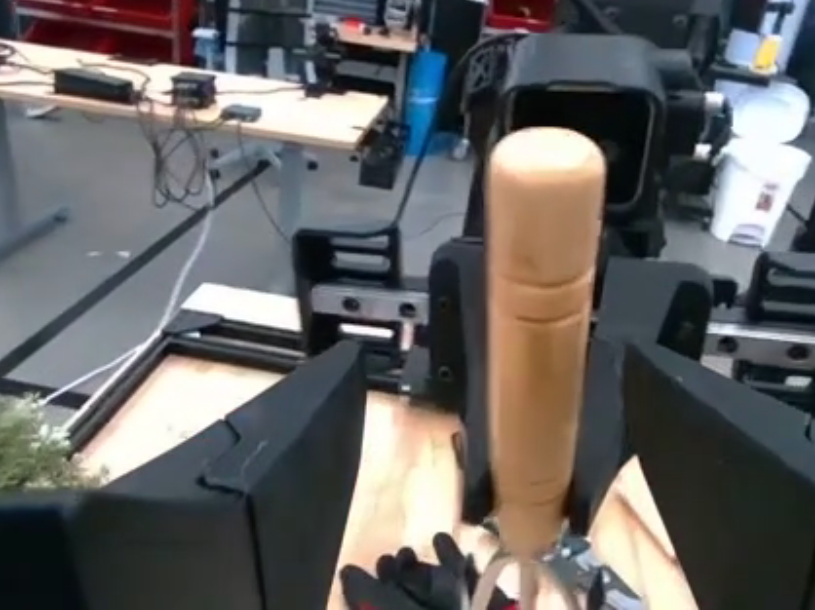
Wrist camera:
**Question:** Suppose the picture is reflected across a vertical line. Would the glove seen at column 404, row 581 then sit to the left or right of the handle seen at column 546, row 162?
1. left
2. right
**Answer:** 2

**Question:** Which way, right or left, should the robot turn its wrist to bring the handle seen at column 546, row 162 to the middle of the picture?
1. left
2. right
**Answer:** 2

